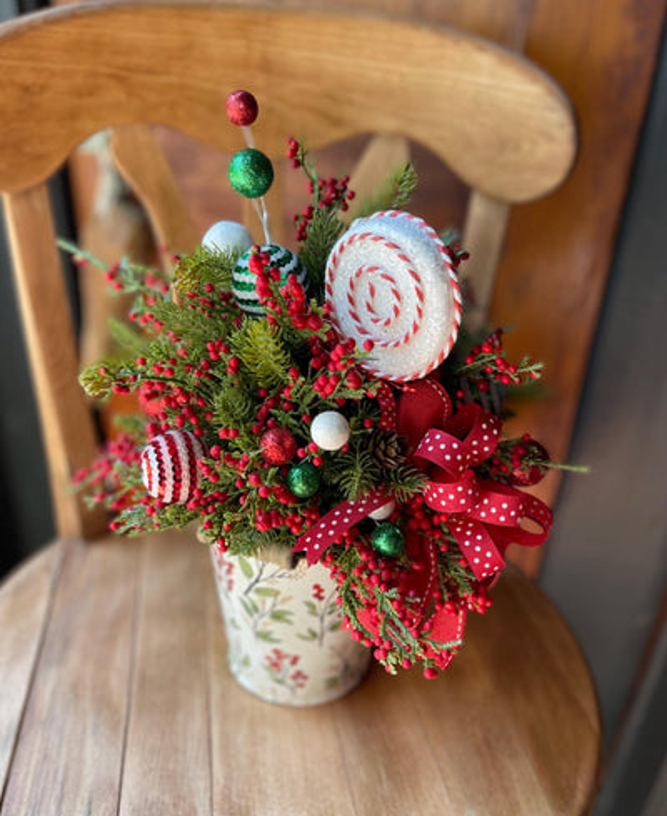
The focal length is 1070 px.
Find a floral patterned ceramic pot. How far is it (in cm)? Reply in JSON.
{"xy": [285, 631], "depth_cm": 82.6}
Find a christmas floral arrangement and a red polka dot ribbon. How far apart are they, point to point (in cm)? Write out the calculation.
Christmas floral arrangement: at (327, 413), depth: about 71.1 cm
Red polka dot ribbon: at (447, 483), depth: about 73.3 cm
Difference across the image: about 9.5 cm
Depth difference = 73.3 - 71.1 = 2.2 cm
Total distance = sqrt(difference across the image^2 + depth difference^2) = sqrt(9.5^2 + 2.2^2) = 9.8 cm
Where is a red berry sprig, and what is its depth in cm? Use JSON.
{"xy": [317, 189], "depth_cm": 77.7}
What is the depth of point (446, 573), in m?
0.76
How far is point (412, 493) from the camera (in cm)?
74.2
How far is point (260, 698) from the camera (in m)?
0.87
